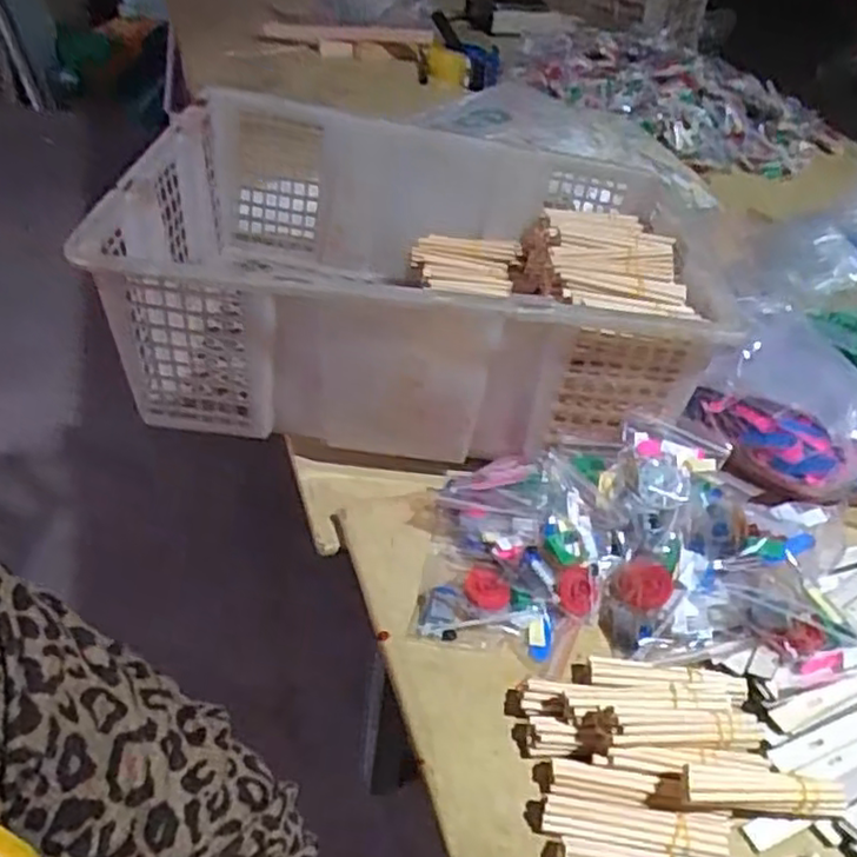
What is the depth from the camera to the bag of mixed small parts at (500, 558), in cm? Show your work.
Opposite edges: (566, 463), (529, 658)
Physical span across the view ~ 14.4 cm
Span in pixels = sqrt((566 - 529)**2 + (658 - 463)**2) = 198 px
Focal length ~ 790 px
Depth = focal length * physical span / span in pixels = 790 * 14.4 / 198 = 57.5 cm
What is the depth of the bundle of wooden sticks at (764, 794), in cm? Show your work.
Opposite edges: (682, 784), (846, 799)
Physical span across the view ~ 9.3 cm
Span in pixels = sqrt((846 - 682)**2 + (799 - 784)**2) = 165 px
Depth = focal length * physical span / span in pixels = 790 * 9.3 / 165 = 44.5 cm
